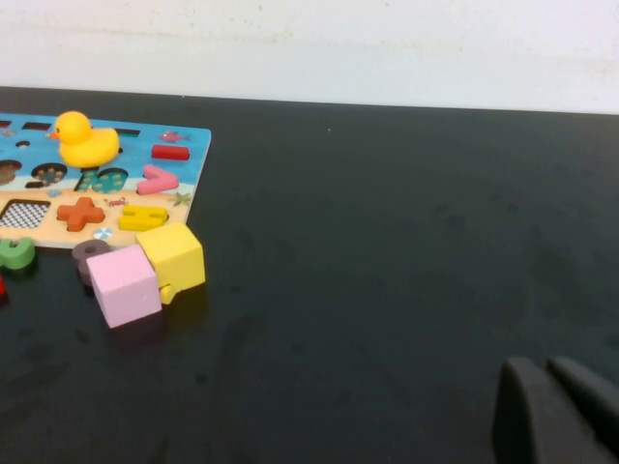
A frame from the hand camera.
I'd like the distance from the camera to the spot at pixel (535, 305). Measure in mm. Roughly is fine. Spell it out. three hundred ninety millimetres
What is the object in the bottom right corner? It is part of the dark gripper.
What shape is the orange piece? A plus or cross shape
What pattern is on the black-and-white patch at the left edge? Checkered
